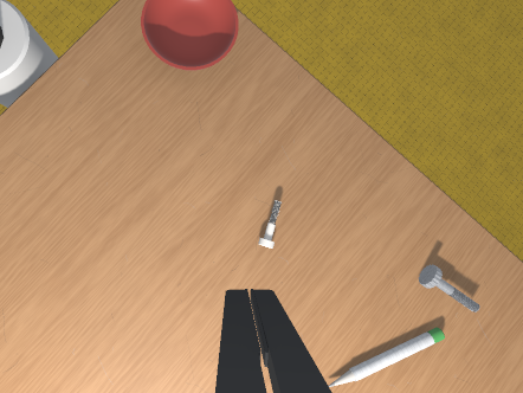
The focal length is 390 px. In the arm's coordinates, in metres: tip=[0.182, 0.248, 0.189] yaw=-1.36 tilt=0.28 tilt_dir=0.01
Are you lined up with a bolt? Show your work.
Bolt: pixel (270, 227)
Going straight down, the gripper lands at: (206, 239)
Offset right in the image: about 0.063 m
Offset up in the image: about 0.012 m
Image right, in the arm's axes = (cos(yaw), sin(yaw)) = (cos(-1.36), sin(-1.36)) = (0.209, -0.978)
Image up, in the arm's axes = (-sin(yaw), cos(yaw)) = (0.978, 0.209)
Move = offset right * image right + offset up * image up = 0.063 * (0.209, -0.978) + 0.012 * (0.978, 0.209) = (0.025, -0.059) m
Target = tip + move = (0.182, 0.248) + (0.025, -0.059) = (0.207, 0.189) m
Distance to move = sqrt(0.025^2 + (-0.059)^2) = 0.064 m
Lined up (within 0.02 m)? 0.064 >= 0.02, so no
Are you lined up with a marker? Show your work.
Marker: pixel (391, 356)
Going straight down, the gripper lands at: (206, 239)
Offset right in the image: about 0.181 m
Offset up in the image: about -0.113 m
Image right, in the arm's axes = (cos(yaw), sin(yaw)) = (cos(-1.36), sin(-1.36)) = (0.209, -0.978)
Image up, in the arm's axes = (-sin(yaw), cos(yaw)) = (0.978, 0.209)
Move = offset right * image right + offset up * image up = 0.181 * (0.209, -0.978) + (-0.113) * (0.978, 0.209) = (-0.073, -0.201) m
Target = tip + move = (0.182, 0.248) + (-0.073, -0.201) = (0.109, 0.047) m
Distance to move = sqrt((-0.073)^2 + (-0.201)^2) = 0.214 m
Lined up (within 0.02 m)? 0.214 >= 0.02, so no
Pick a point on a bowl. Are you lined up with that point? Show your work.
Bowl: pixel (189, 23)
Going straight down, the gripper lands at: (206, 239)
Offset right in the image: about -0.020 m
Offset up in the image: about 0.225 m
Image right, in the arm's axes = (cos(yaw), sin(yaw)) = (cos(-1.36), sin(-1.36)) = (0.209, -0.978)
Image up, in the arm's axes = (-sin(yaw), cos(yaw)) = (0.978, 0.209)
Move = offset right * image right + offset up * image up = -0.020 * (0.209, -0.978) + 0.225 * (0.978, 0.209) = (0.216, 0.067) m
Target = tip + move = (0.182, 0.248) + (0.216, 0.067) = (0.398, 0.315) m
Distance to move = sqrt(0.216^2 + 0.067^2) = 0.226 m
Lined up (within 0.02 m)? 0.226 >= 0.02, so no
